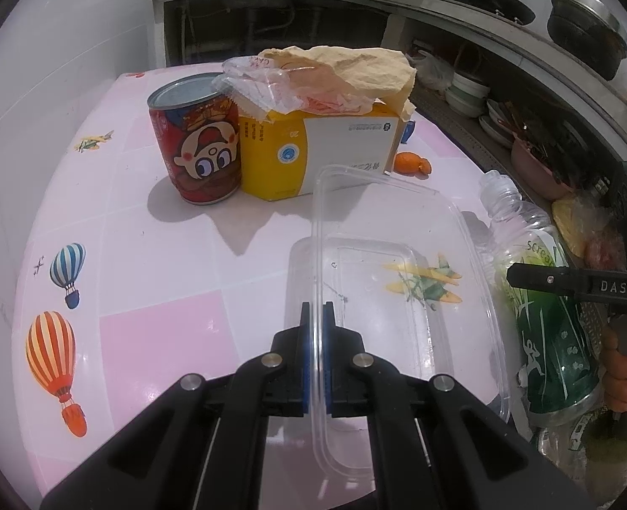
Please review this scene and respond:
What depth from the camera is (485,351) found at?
15.8 cm

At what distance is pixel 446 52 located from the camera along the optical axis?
2.662 feet

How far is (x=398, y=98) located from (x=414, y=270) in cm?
14.1

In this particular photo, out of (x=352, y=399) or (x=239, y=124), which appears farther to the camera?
(x=239, y=124)

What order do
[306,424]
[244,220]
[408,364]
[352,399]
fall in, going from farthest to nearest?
[244,220], [408,364], [306,424], [352,399]

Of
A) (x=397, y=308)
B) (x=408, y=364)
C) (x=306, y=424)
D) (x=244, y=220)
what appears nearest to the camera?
(x=306, y=424)

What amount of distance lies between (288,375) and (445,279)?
16.1cm

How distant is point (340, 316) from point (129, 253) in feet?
0.53

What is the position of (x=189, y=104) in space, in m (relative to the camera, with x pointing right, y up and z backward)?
(-0.076, 0.090, -0.124)

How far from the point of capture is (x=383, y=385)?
6.9 centimetres

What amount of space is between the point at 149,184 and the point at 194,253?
0.333 feet

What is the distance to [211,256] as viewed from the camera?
17.5cm

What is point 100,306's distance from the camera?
136mm

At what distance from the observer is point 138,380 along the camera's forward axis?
11.8 cm

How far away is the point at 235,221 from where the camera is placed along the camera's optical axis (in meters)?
0.20

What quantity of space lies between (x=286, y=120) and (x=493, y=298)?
0.22 metres

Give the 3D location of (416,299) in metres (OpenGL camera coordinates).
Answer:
(0.075, -0.033, -0.177)

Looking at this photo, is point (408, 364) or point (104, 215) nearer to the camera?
point (408, 364)

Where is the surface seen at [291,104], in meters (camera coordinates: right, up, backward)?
(-0.013, 0.084, -0.129)

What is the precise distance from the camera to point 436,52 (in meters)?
0.81

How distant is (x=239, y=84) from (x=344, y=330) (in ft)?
0.47

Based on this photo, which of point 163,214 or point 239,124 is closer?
point 239,124

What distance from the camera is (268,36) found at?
40.58 inches
